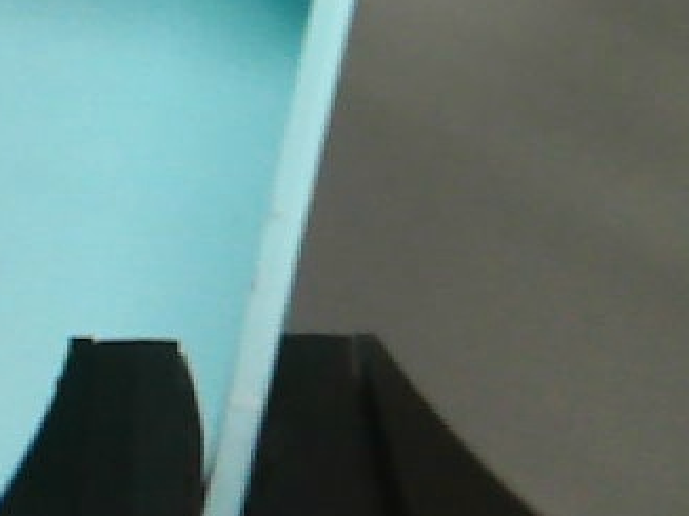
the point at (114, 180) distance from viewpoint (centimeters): 20.1
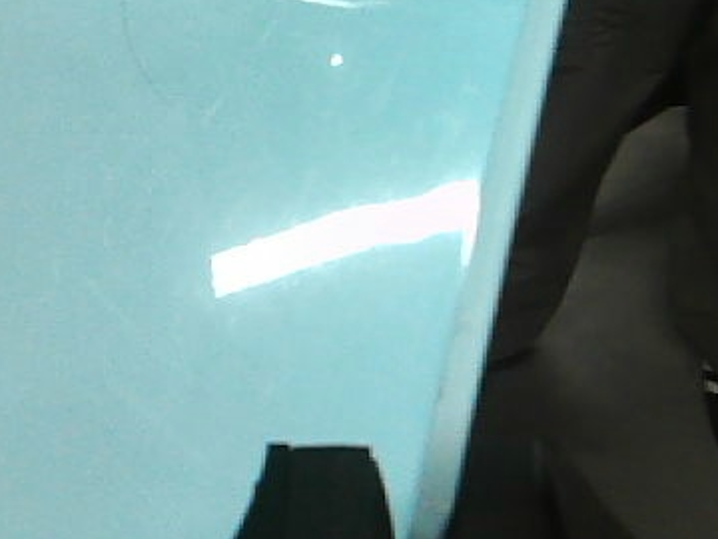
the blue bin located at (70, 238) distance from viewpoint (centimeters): 23.0
